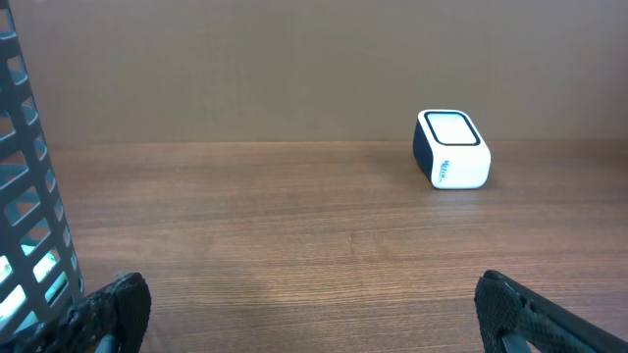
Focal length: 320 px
the camera and pixel (240, 39) more than 90 centimeters apart? Reply YES or NO.
Answer:
NO.
whats closer to the camera pixel (330, 203) or pixel (394, 76)
Answer:
pixel (330, 203)
Between pixel (191, 221) and pixel (310, 33), which is further from where the shot was taken?
Answer:
pixel (310, 33)
What's the camera's distance to pixel (282, 119) (centimetres)? No need to be exact.
Answer:
61
